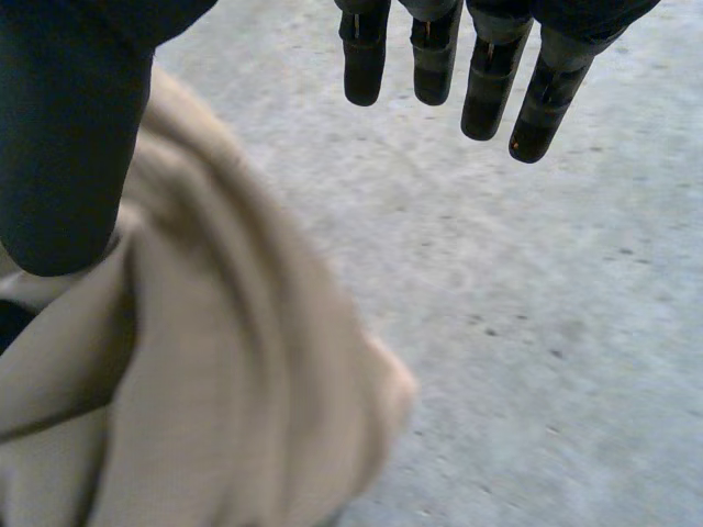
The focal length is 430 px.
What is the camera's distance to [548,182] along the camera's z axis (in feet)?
1.751

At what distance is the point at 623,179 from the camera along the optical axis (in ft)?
1.686

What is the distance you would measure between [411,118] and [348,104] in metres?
0.096

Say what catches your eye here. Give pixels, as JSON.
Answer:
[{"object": "beige garment", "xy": [221, 417]}]

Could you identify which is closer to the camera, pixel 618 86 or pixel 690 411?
pixel 690 411

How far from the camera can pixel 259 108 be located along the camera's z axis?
2.179 feet

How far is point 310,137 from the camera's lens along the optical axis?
63.0cm

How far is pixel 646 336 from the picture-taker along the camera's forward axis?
46.8 centimetres

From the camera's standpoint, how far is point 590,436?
1.501ft

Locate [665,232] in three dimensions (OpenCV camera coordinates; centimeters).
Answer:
(36.2, -3.2, 48.9)

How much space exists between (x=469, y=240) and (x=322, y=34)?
402mm

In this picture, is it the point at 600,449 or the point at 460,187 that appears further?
the point at 460,187

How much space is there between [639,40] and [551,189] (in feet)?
0.766

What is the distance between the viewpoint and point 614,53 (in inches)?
21.86

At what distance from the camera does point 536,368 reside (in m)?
0.486

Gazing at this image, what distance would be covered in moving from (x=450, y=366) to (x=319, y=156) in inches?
13.23

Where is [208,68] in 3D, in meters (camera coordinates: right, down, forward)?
(-0.230, -0.316, 0.709)
